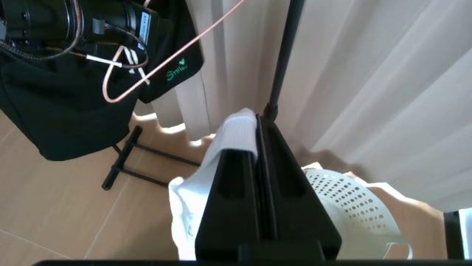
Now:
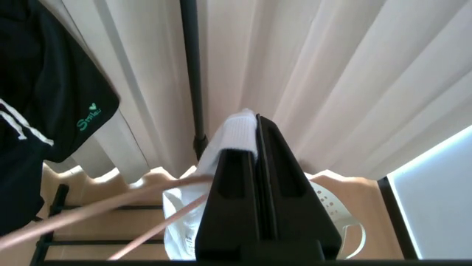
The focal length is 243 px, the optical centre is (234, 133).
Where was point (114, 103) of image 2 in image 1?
[199, 63]
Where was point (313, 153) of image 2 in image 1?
[376, 161]
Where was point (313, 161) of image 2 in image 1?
[372, 169]
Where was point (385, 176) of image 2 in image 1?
[456, 210]
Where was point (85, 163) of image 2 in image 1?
[160, 112]
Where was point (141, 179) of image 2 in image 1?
[200, 140]
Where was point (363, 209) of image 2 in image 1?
[416, 237]
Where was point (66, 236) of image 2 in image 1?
[133, 168]
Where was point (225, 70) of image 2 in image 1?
[308, 52]
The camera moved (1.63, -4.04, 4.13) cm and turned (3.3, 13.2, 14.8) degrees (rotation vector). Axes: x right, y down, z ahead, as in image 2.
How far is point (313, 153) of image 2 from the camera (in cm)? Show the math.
Match in image 1: (376, 161)
Lens distortion: small
With the camera's turn undone = (376, 161) rotated by (-3.3, -13.2, -14.8) degrees = (313, 145)
Parallax in y = 145 − 153 = -8 px, too small to triangulate
Depth by eye ≈ 118.5 cm
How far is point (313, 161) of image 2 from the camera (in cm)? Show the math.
Match in image 1: (372, 169)
Lens distortion: small
With the camera's turn undone = (372, 169) rotated by (-3.3, -13.2, -14.8) degrees = (312, 153)
Parallax in y = 153 − 161 = -8 px, too small to triangulate
Depth by eye ≈ 126.9 cm
